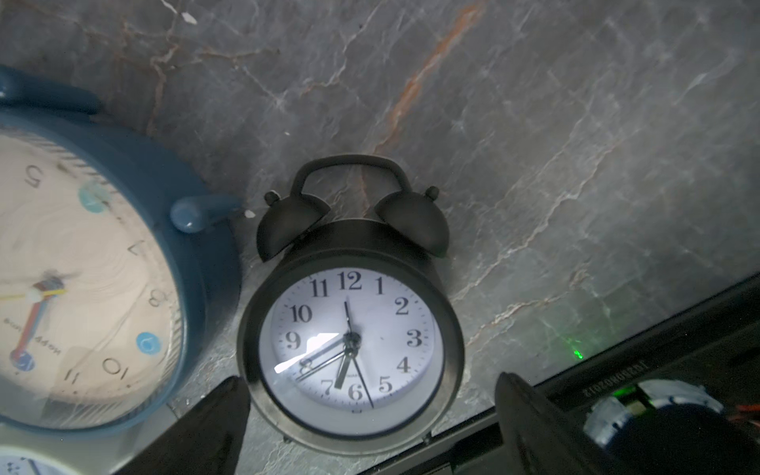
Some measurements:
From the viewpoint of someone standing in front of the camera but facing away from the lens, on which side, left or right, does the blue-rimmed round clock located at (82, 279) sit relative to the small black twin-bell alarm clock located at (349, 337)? left
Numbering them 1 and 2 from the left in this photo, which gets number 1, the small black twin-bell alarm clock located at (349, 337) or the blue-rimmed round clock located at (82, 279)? the blue-rimmed round clock
